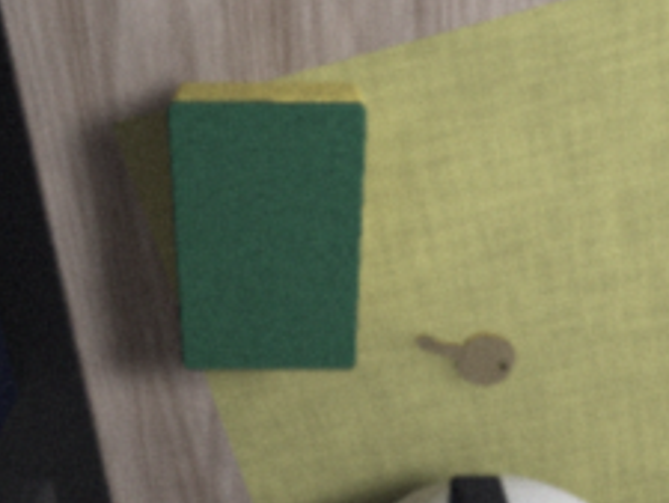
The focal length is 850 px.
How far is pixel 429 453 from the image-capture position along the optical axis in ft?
1.140

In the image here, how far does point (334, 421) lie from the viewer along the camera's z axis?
33.9cm

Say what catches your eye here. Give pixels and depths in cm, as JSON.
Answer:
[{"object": "sponge", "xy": [269, 224], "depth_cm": 27.0}, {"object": "key", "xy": [477, 355], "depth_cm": 32.6}]

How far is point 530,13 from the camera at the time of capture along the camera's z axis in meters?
0.281

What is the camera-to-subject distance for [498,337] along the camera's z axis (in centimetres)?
32.4

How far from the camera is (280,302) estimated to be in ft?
0.921

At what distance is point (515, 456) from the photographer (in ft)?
1.149
